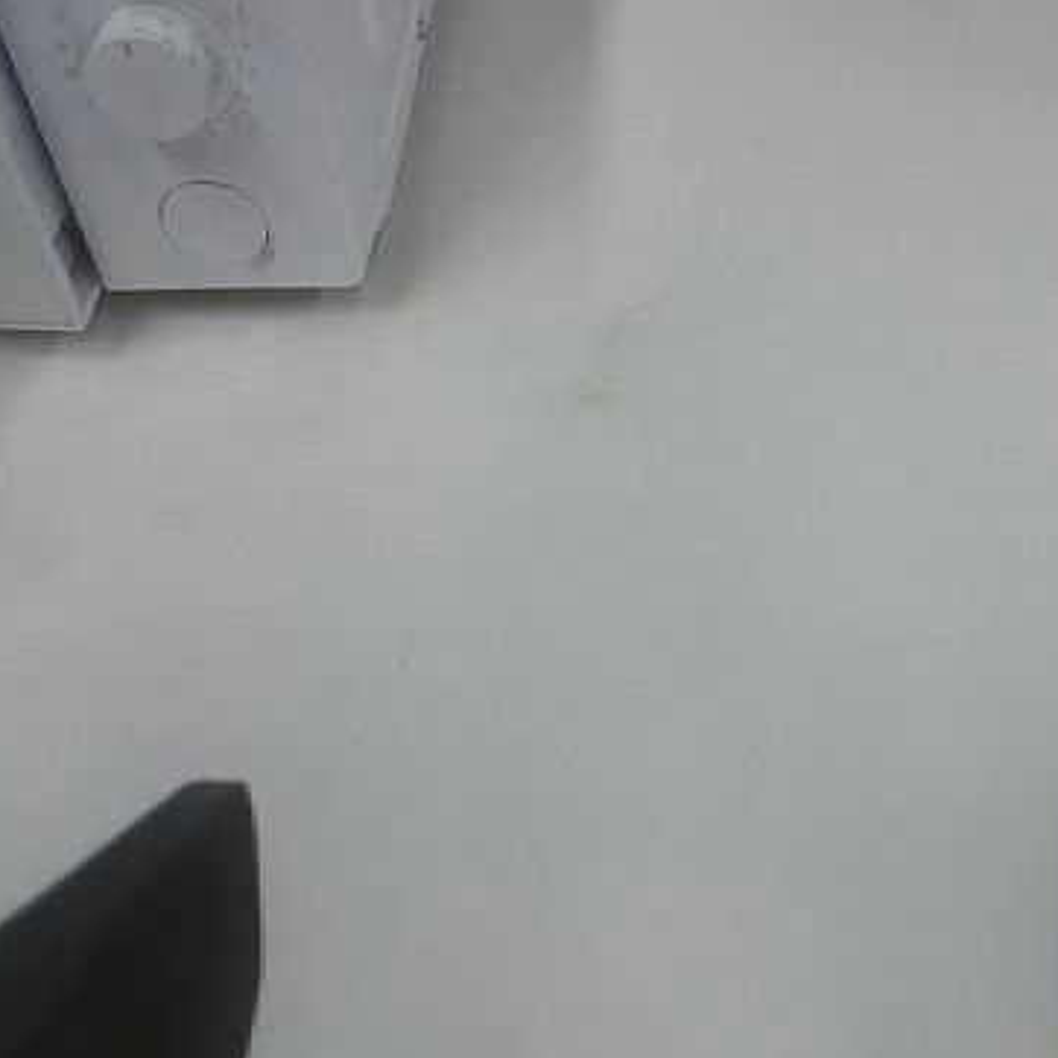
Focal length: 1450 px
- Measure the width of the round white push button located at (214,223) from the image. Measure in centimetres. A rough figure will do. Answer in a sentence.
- It measures about 3 cm.
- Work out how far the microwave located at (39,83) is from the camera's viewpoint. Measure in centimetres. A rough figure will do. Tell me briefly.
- Roughly 46 cm.
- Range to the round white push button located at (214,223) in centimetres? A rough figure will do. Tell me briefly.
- Close to 50 cm.
